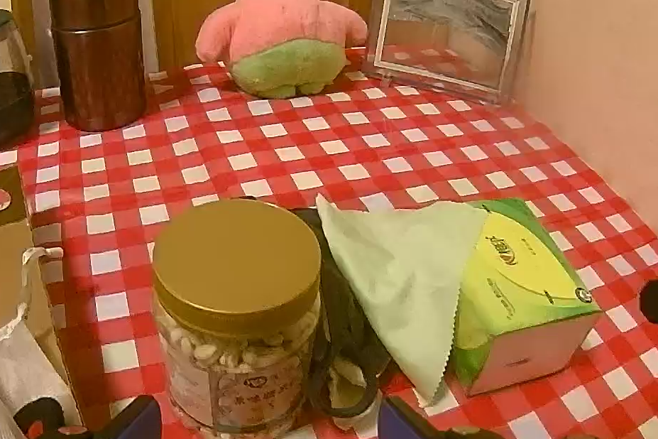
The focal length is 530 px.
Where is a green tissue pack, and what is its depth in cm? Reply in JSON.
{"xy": [527, 310], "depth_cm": 31.9}
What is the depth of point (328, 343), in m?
0.338
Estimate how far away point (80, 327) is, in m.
0.416
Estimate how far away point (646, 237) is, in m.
0.496
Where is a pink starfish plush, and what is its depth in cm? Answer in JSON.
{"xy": [279, 40], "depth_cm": 60.7}
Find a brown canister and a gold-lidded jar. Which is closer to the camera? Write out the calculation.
Brown canister: pixel (94, 5), depth ≈ 52.0 cm
Gold-lidded jar: pixel (236, 268), depth ≈ 27.9 cm
Compare the depths: 27.9 < 52.0
Answer: gold-lidded jar
